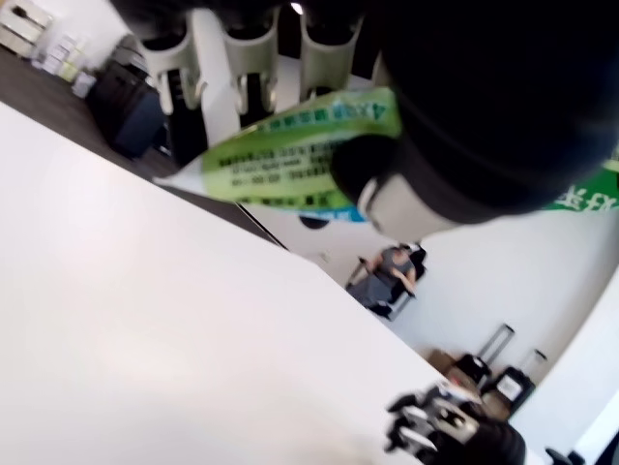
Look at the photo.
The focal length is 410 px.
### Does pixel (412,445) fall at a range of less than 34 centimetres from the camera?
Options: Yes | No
Yes

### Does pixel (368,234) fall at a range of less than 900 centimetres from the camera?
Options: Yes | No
Yes

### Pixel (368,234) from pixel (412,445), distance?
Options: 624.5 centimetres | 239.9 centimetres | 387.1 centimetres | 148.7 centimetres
387.1 centimetres

